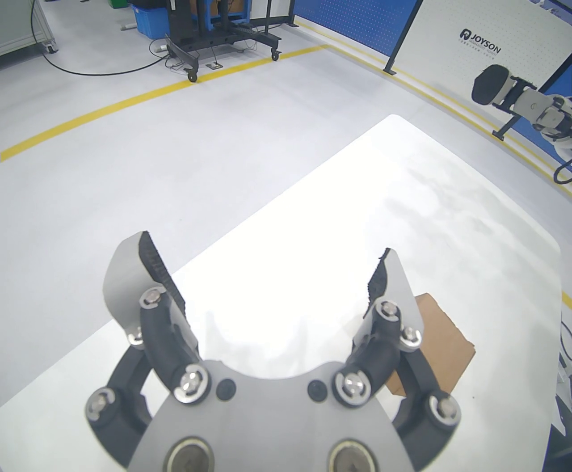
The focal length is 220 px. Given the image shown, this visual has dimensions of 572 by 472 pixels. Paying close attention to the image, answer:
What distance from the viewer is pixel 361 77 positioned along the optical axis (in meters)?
2.24

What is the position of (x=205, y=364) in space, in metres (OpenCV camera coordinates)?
(-0.020, 0.037, 0.062)

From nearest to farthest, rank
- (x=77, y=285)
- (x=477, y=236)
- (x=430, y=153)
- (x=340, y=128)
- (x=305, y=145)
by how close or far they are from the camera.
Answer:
1. (x=477, y=236)
2. (x=430, y=153)
3. (x=77, y=285)
4. (x=305, y=145)
5. (x=340, y=128)

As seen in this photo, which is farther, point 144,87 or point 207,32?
point 207,32

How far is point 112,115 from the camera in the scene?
1.34 metres

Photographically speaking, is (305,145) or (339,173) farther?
(305,145)

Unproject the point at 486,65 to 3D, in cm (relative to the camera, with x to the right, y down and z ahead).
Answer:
(209.2, -171.2, 184.3)

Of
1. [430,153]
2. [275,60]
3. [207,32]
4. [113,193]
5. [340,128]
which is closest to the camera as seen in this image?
[430,153]

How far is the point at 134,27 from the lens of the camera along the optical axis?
6.905 feet

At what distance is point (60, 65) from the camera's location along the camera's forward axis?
1588mm

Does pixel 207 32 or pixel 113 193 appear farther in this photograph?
pixel 207 32

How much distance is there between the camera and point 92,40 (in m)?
1.88

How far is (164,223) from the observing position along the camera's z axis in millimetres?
1007

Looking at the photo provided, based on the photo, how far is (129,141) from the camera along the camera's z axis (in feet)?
4.07

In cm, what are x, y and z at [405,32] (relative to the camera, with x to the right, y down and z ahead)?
(144.4, -226.3, 214.4)

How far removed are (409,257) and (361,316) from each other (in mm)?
158

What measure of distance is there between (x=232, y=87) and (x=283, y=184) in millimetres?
1112

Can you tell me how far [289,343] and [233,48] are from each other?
2.82 meters

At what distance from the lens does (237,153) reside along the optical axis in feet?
4.36

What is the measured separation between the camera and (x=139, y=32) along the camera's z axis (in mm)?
2062

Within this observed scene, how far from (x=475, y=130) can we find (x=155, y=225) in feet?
10.21

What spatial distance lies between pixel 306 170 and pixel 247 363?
1.26 m

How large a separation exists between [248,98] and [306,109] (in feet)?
1.54
